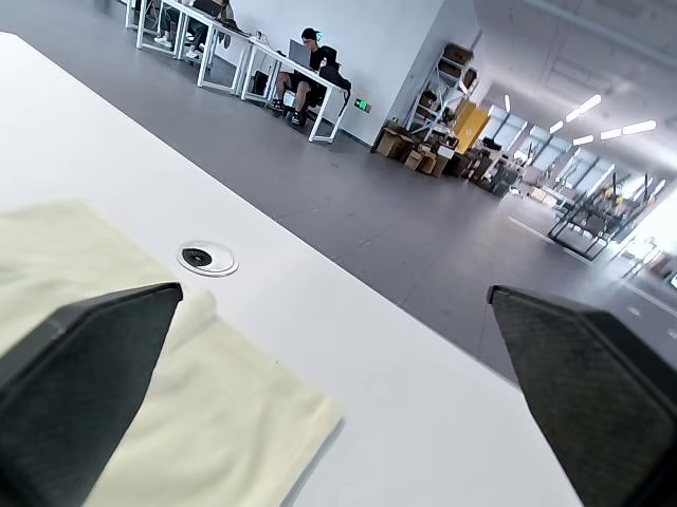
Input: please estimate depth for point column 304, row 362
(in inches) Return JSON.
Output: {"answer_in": 11.1}
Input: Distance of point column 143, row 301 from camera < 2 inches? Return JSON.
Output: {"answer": false}
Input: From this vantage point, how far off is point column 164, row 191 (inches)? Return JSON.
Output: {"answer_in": 16.6}
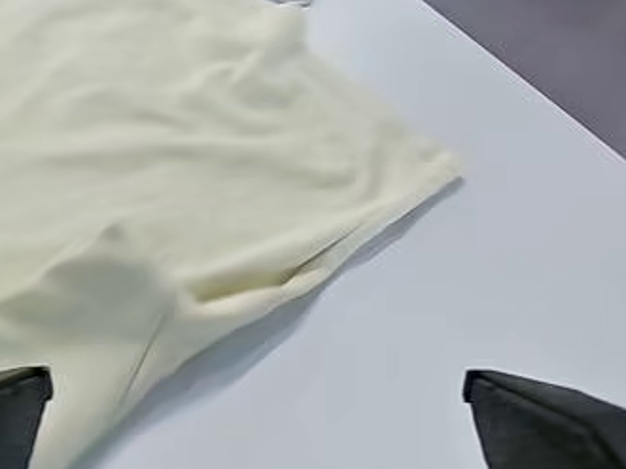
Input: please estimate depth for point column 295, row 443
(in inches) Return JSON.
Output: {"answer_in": 7.8}
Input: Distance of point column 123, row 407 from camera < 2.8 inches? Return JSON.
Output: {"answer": false}
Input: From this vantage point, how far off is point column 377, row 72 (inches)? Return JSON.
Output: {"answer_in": 15.9}
